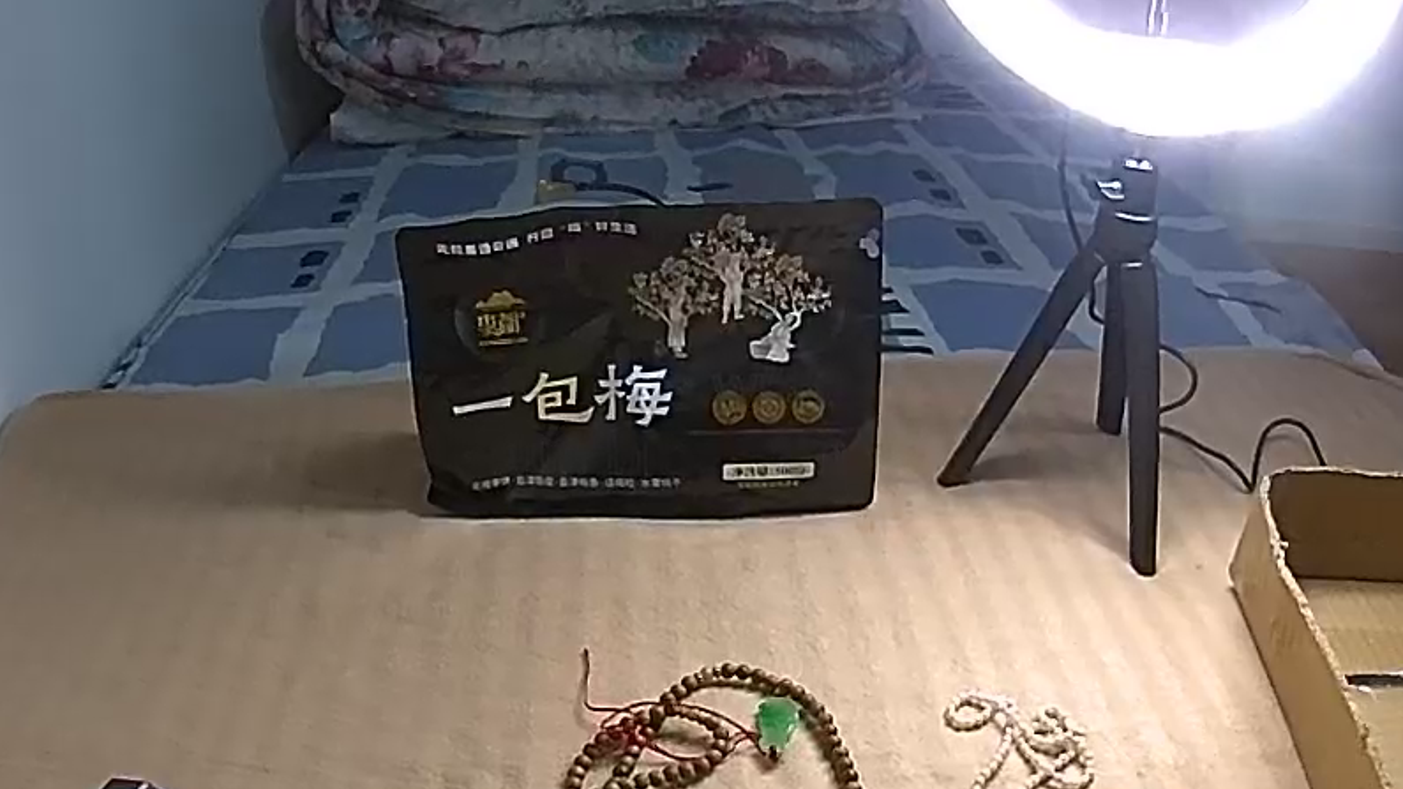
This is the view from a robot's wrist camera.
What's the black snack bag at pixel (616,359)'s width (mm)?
Around 158 mm.
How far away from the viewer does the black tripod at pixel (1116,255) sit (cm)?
Around 49.1 cm.
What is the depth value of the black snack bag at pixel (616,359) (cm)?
Around 54.4 cm.
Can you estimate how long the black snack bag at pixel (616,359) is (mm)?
Around 234 mm.
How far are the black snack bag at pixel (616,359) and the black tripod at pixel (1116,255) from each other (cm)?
Around 25.7 cm.
